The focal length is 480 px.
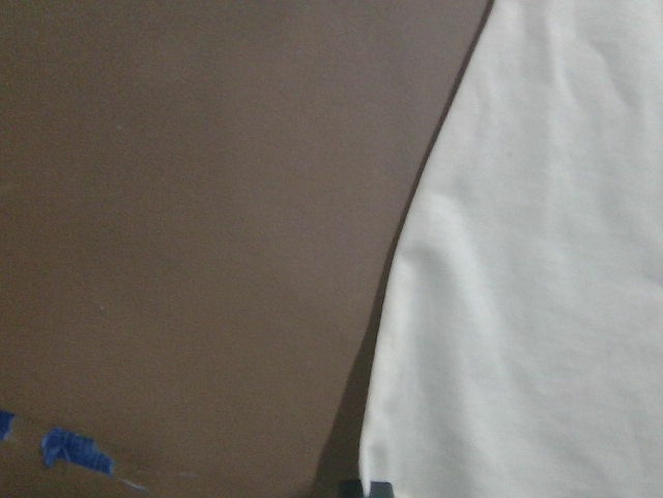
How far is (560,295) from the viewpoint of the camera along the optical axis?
164mm

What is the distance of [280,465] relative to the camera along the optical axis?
0.165 metres

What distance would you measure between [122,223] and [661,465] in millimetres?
203

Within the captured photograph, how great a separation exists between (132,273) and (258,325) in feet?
0.152

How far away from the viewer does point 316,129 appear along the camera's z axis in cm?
16.3

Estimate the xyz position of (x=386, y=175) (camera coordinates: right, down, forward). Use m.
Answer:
(0.019, -0.026, 0.163)

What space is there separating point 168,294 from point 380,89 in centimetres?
10.0

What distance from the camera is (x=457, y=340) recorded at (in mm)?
164

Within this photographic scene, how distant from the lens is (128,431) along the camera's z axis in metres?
0.164

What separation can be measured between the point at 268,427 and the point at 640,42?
182 millimetres

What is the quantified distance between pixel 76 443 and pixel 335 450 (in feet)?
0.290

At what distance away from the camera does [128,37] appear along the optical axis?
16.1 centimetres

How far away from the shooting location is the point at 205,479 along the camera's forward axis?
0.541 feet

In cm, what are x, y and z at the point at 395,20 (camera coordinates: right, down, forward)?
(2.1, -7.8, 16.2)

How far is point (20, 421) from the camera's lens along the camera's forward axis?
6.44 inches

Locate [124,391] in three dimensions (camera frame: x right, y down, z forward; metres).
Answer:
(-0.071, 0.048, 0.164)

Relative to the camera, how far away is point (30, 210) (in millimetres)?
162

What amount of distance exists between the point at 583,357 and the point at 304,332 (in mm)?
96
